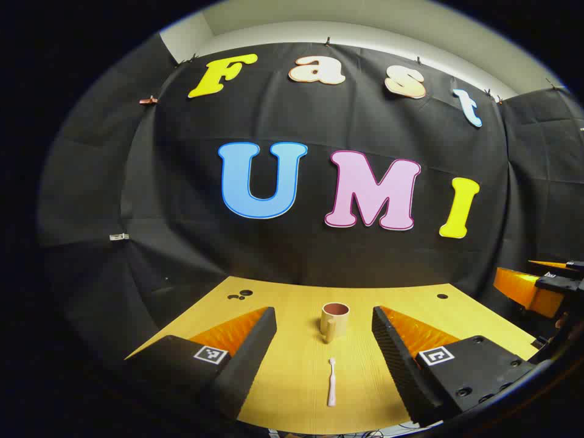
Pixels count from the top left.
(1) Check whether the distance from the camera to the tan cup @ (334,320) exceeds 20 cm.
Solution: Yes
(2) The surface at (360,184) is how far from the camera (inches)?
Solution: 25.6 in
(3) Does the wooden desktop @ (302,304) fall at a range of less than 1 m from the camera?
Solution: Yes
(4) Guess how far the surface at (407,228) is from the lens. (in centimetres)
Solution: 65.7 cm
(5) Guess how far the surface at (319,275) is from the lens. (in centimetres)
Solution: 77.2 cm
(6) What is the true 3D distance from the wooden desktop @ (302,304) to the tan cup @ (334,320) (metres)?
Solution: 0.247 m
